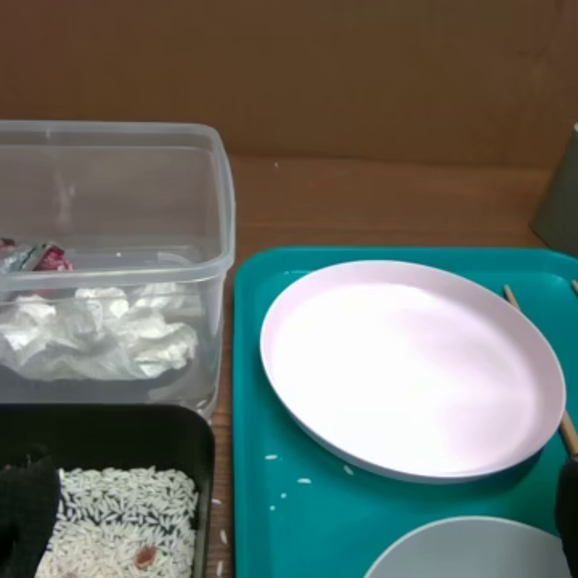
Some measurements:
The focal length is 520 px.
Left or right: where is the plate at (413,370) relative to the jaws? right
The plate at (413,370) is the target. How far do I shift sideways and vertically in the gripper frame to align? right 6.6 centimeters, down 11.9 centimeters
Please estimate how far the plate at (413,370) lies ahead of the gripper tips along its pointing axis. 20.6 centimeters
